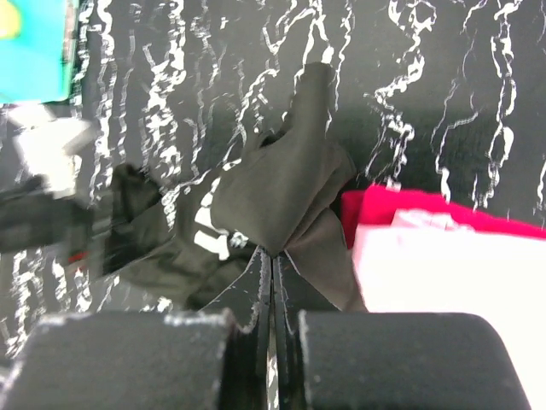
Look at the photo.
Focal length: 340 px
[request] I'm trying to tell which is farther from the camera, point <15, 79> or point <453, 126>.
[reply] point <15, 79>
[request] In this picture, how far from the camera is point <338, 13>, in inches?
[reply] 16.2in
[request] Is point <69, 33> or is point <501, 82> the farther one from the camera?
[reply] point <69, 33>
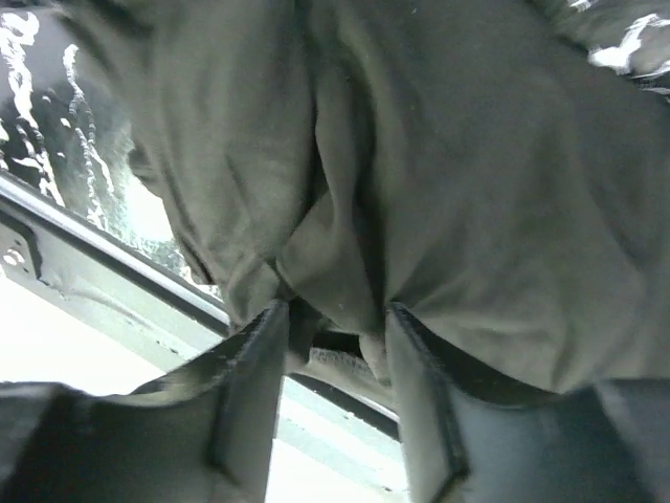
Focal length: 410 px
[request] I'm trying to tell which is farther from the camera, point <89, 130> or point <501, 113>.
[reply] point <89, 130>
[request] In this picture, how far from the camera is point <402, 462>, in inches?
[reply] 13.9in
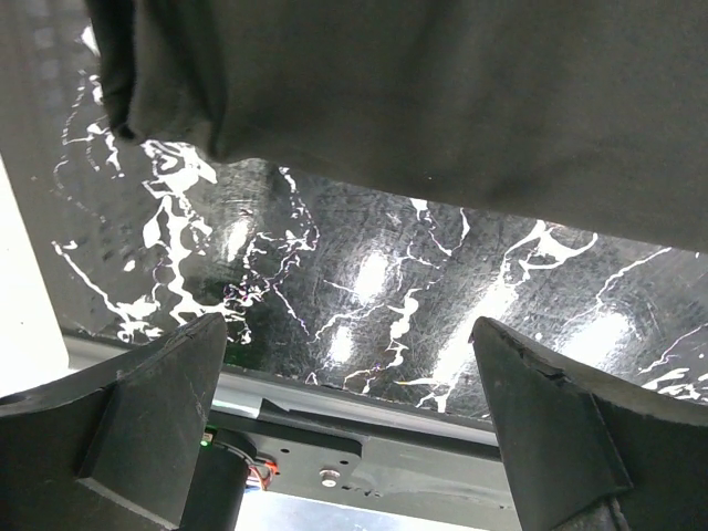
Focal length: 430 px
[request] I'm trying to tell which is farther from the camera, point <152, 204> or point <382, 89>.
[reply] point <152, 204>
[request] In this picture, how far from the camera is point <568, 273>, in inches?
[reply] 6.9in
